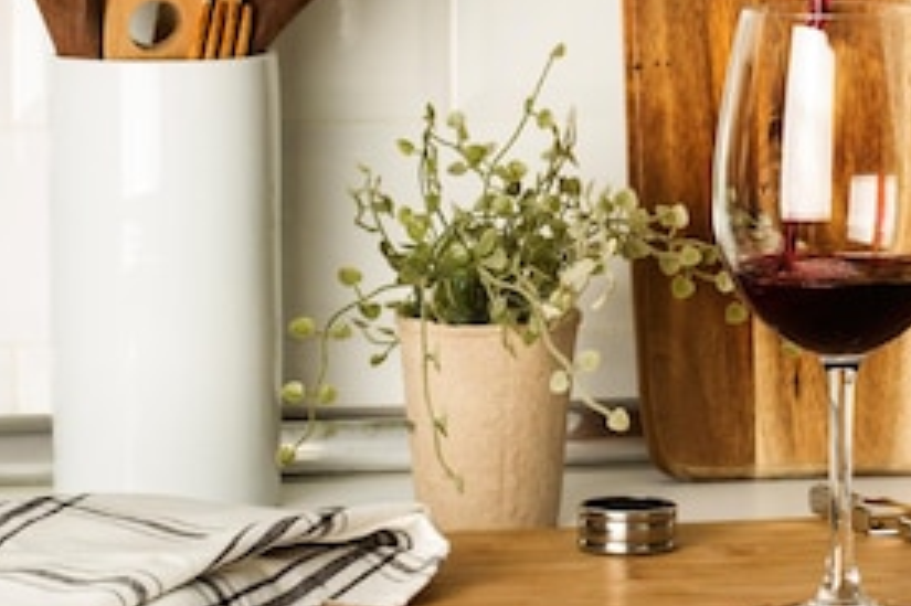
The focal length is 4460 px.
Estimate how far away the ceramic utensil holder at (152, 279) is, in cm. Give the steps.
Opposite edges: (165, 60), (165, 497)
True size ≈ 17.9 cm
Apparent size = 497 − 60 = 437 px
Depth = focal length × true size ÷ apparent size = 4460 × 17.9 ÷ 437 = 182.7 cm
